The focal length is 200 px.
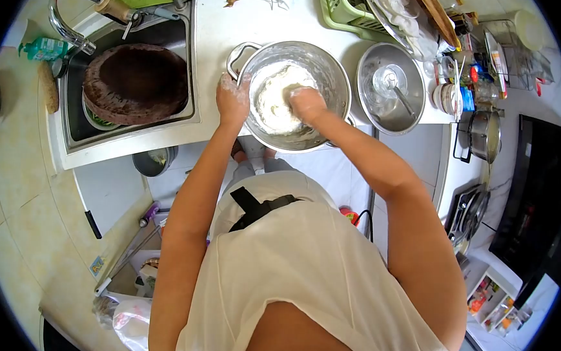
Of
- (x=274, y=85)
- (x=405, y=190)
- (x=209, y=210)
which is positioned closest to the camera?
(x=405, y=190)

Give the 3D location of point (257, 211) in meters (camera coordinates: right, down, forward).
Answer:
(-0.043, 0.068, 0.370)

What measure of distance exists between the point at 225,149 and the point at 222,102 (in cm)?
9.2

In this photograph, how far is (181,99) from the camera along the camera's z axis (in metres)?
0.51

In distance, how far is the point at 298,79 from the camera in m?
0.46

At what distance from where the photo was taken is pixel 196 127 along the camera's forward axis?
51.6cm

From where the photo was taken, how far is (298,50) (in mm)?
411

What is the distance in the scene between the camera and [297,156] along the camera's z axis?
1.41 meters

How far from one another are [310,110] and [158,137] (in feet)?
1.43

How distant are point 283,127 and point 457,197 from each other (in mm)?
1068

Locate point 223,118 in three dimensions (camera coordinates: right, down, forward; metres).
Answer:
(-0.110, -0.109, 0.360)

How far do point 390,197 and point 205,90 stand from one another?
0.51 m

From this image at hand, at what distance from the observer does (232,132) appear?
360mm

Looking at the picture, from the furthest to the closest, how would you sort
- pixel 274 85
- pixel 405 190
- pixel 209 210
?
pixel 274 85 > pixel 209 210 > pixel 405 190

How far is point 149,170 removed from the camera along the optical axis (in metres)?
1.25

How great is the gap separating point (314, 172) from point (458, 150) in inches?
39.81

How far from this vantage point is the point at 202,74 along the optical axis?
46.1cm

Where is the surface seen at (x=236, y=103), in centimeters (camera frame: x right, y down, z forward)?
(-8.3, -13.5, 34.8)

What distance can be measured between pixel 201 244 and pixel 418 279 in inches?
12.72

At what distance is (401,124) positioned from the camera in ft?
1.99

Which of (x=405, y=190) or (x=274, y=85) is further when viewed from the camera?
(x=274, y=85)

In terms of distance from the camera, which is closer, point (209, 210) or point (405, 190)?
point (405, 190)
